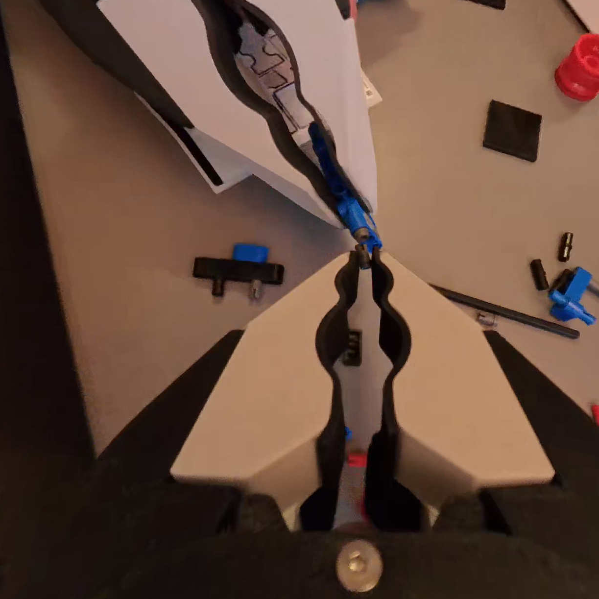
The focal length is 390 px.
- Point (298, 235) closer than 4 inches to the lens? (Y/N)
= N.
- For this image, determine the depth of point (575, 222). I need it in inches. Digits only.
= 7.7
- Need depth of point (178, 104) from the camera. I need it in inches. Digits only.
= 5.4
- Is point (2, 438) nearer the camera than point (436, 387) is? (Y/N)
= N.
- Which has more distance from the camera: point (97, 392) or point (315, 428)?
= point (97, 392)
